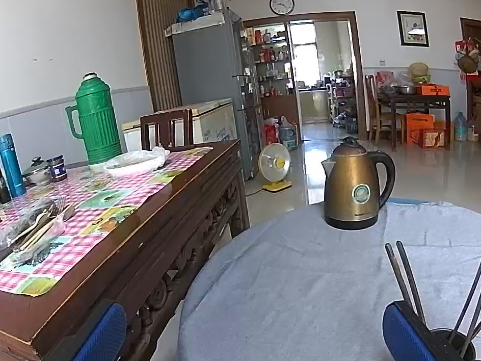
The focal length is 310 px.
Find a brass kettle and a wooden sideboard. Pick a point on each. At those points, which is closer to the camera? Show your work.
Brass kettle: at (352, 197), depth ~ 76.9 cm
Wooden sideboard: at (145, 265), depth ~ 49.8 cm
Compare the depths: 49.8 < 76.9
Answer: wooden sideboard
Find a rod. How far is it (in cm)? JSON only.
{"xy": [477, 277], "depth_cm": 31.0}
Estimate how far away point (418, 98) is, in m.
3.495
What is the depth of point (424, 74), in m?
3.748
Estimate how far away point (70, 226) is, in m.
0.521
